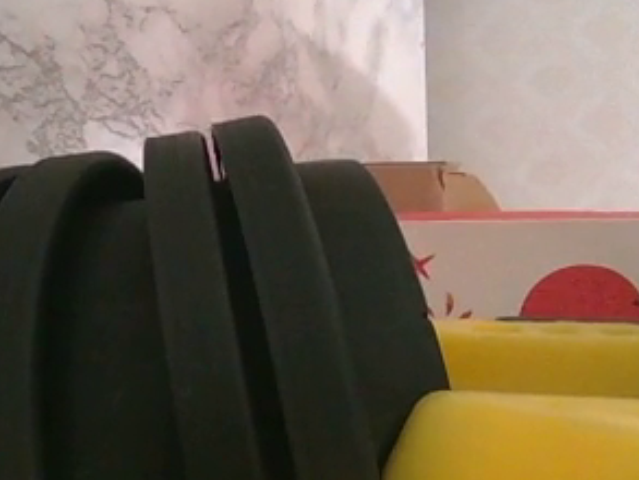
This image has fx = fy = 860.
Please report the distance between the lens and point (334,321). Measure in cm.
9.7cm.
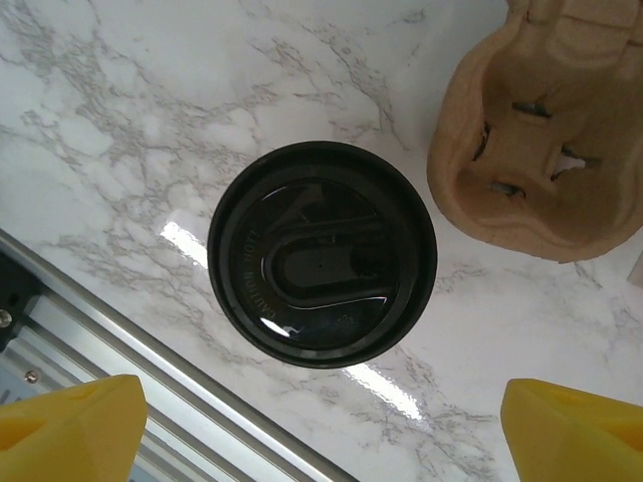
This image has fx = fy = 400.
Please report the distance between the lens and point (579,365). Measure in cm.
25.6cm.
